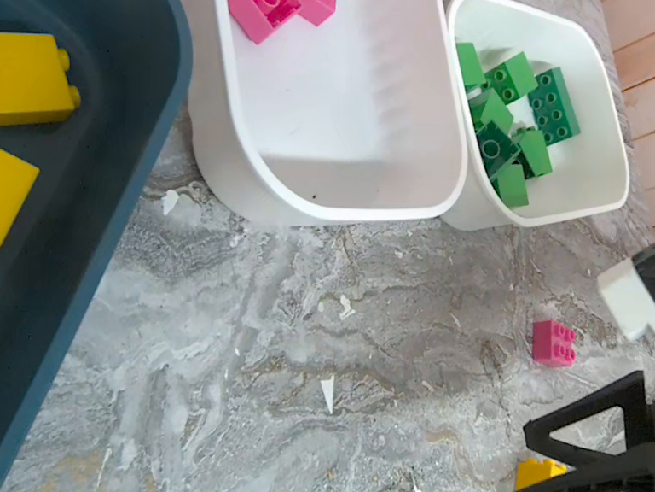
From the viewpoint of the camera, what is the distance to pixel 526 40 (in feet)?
1.585

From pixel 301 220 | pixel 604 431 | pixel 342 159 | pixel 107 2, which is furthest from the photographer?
pixel 604 431

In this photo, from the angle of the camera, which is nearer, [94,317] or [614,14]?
[94,317]

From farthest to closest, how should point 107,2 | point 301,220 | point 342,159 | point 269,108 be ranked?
point 342,159, point 269,108, point 301,220, point 107,2

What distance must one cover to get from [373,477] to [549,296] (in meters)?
0.246

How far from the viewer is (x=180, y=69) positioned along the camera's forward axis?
245 millimetres

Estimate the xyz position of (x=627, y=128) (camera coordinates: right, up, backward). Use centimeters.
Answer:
(42.3, 15.3, -74.5)

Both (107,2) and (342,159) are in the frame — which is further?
(342,159)

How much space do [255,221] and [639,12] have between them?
68.2 centimetres

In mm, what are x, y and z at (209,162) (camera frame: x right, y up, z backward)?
(-55, 38, -297)

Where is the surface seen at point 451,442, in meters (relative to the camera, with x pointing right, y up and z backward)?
(0.088, -0.128, -0.391)

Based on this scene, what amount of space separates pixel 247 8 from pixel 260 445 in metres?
0.221

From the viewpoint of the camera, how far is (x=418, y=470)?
1.211 feet

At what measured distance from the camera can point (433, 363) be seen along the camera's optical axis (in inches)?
15.56

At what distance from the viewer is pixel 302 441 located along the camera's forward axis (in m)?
0.324

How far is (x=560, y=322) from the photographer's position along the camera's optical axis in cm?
50.3

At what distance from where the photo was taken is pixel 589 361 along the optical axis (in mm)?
522

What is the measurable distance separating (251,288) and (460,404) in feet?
0.588

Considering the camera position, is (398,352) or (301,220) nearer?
(301,220)

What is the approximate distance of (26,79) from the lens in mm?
260

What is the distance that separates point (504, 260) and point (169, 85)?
1.038ft

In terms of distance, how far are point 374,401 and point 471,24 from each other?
273 mm

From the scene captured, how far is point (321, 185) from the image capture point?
0.362 m
